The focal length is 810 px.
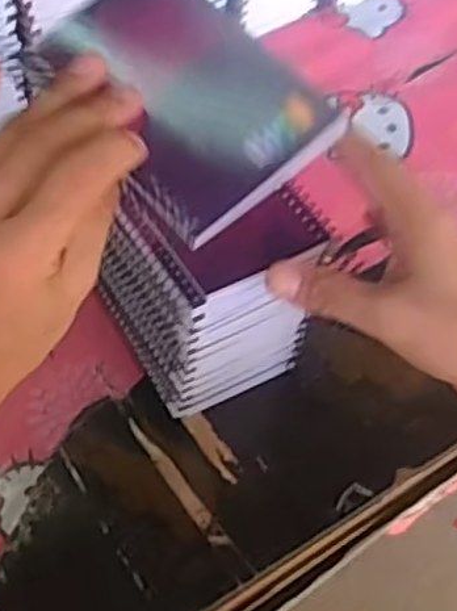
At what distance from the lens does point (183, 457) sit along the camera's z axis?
0.513 meters

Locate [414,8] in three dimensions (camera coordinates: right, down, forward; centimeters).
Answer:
(16.7, -27.5, 78.6)

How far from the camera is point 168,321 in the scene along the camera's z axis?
0.450m

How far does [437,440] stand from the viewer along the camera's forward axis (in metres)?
0.527

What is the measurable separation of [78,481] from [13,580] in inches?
2.74

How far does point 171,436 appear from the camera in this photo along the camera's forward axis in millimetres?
520

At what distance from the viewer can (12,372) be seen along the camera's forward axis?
1.092 feet

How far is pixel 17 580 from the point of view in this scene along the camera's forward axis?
1.509 feet

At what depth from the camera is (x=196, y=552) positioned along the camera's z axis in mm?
483

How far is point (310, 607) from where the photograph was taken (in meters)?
1.326

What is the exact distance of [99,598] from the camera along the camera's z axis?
0.462m

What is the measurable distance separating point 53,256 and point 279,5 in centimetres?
51.5

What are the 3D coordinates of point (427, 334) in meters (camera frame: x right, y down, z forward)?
(0.086, 0.013, 0.382)

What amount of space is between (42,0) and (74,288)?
31.8 centimetres

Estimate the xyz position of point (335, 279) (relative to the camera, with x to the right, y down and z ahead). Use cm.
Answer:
(4.8, -1.3, 39.6)
